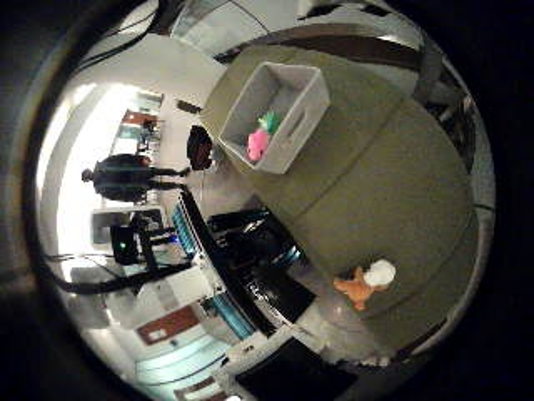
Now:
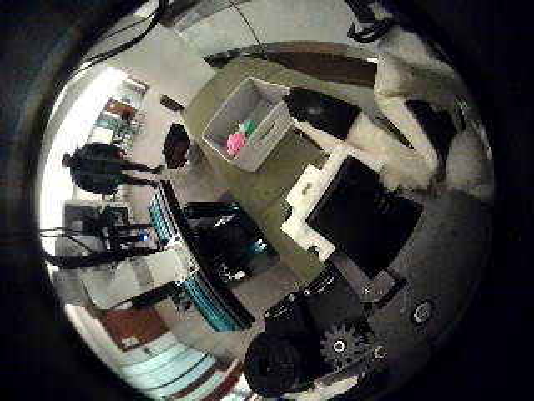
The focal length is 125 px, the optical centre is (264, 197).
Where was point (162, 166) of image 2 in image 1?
[188, 168]
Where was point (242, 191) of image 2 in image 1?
[270, 196]
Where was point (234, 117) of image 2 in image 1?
[253, 112]
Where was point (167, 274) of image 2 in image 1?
[193, 295]
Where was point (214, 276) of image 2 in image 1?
[242, 296]
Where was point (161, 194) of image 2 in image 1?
[182, 206]
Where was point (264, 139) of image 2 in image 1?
[292, 134]
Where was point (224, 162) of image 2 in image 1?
[247, 167]
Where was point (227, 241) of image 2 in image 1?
[259, 248]
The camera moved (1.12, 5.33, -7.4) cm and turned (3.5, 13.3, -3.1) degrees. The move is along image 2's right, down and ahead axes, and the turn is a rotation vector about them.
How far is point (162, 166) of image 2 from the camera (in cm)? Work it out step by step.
Match in image 1: (188, 168)
Lens distortion: too large to triangulate
Depth ≈ 171.8 cm
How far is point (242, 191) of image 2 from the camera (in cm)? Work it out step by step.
Match in image 1: (270, 196)
Lens distortion: small
Corrected for the turn = (270, 196) rotated by (-3.5, -13.3, 3.1) degrees = (241, 203)
Disparity in y = 203 - 191 = 12 px
Pixels from centre = 203 - 197 = 6 px
Depth = (focal length × move down - pixels from centre × move ahead) / disparity = (125 × 5.33 - 6 × (-7.4)) / 12 = (666.25 - (-44.4)) / 12 = 710.65 / 12 = 59.2 cm
